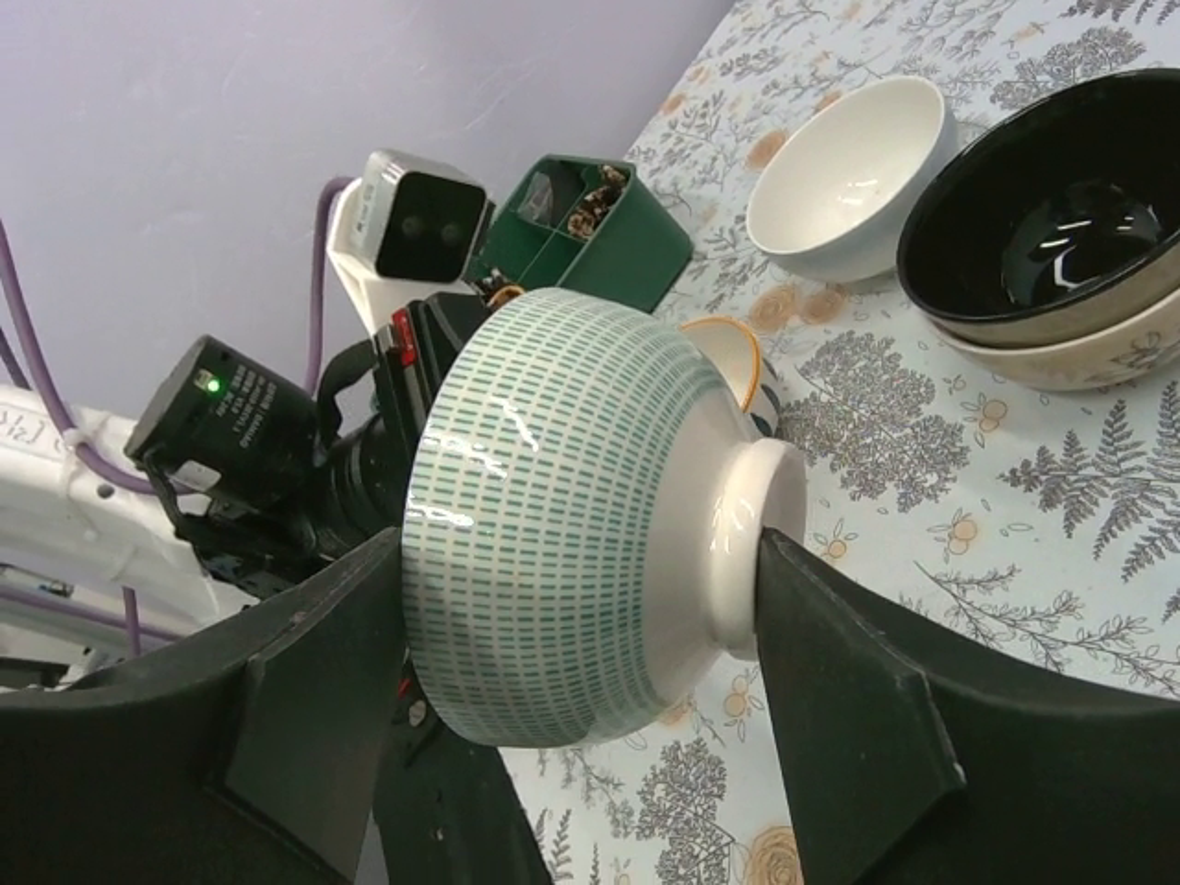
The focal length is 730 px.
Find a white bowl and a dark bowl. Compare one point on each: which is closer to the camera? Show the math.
White bowl: pixel (834, 198), depth ≈ 43.9 cm
Dark bowl: pixel (1042, 238), depth ≈ 29.6 cm
Compare the depths: 29.6 < 43.9
Closer to the camera: dark bowl
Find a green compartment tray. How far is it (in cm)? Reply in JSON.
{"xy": [637, 253], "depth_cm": 55.2}
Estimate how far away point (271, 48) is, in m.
0.660
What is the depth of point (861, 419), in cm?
38.0
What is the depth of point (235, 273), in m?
0.718
